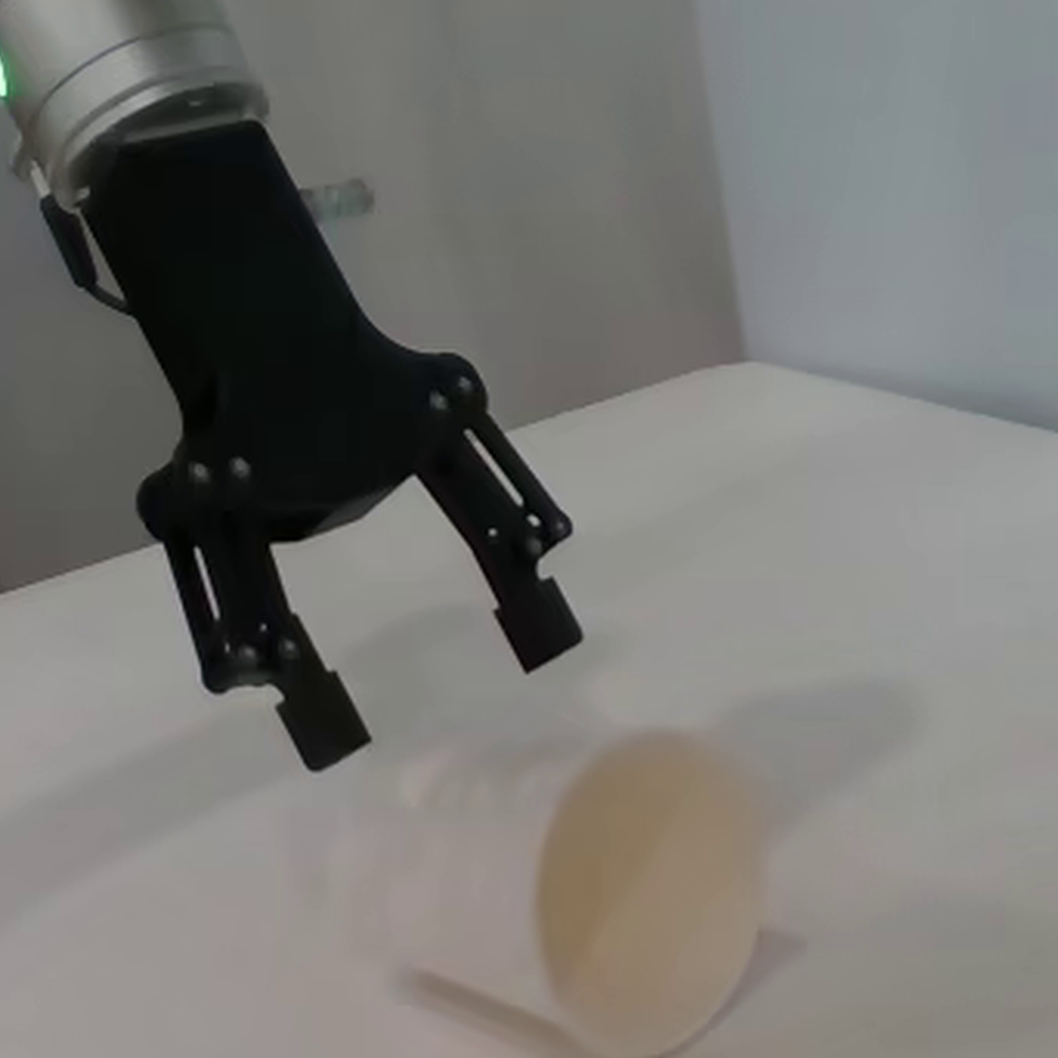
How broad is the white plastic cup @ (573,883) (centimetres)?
approx. 6.3 centimetres
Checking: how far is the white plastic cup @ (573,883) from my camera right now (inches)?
approx. 17.4 inches
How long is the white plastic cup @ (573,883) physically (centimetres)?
approx. 11.1 centimetres
